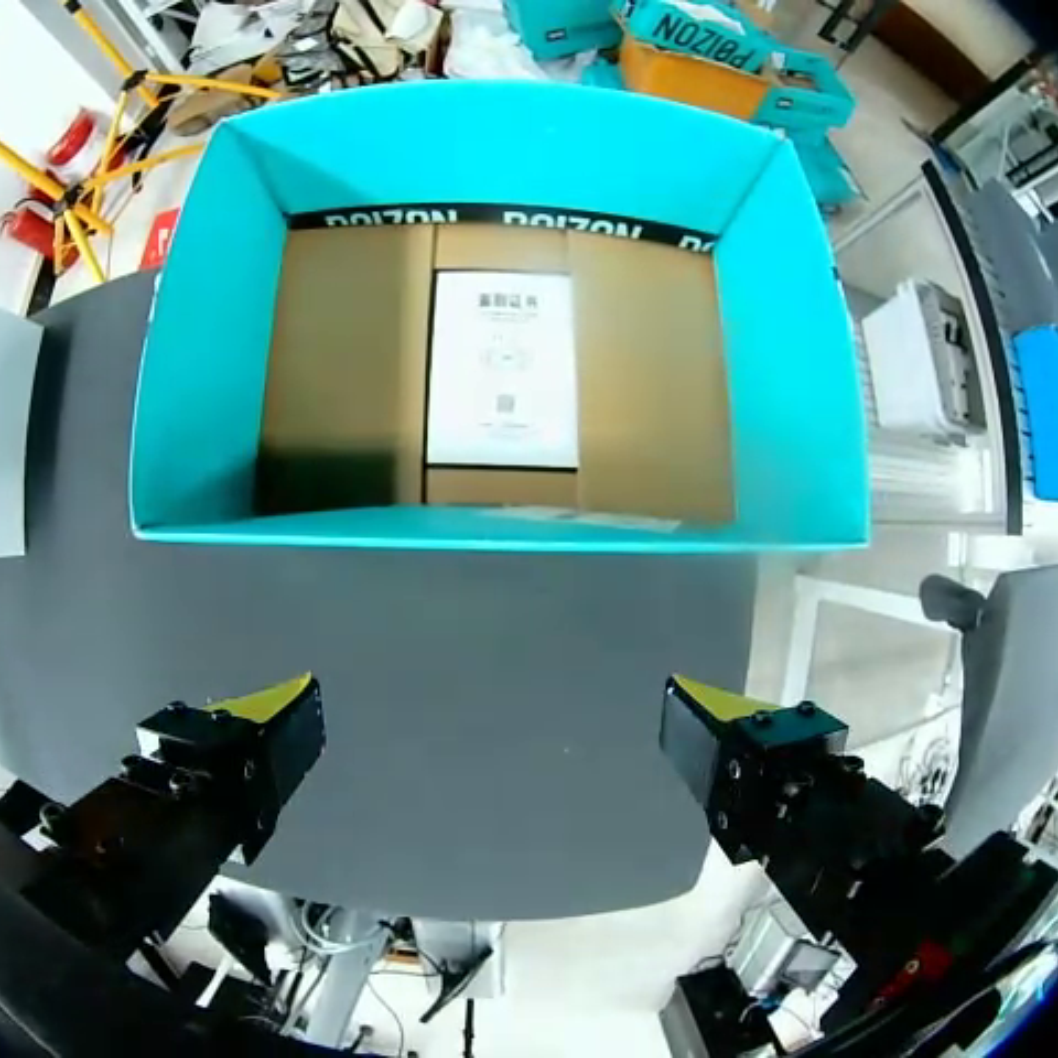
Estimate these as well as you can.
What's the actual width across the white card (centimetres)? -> 11.1 centimeters
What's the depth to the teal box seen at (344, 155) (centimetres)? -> 24.7 centimeters
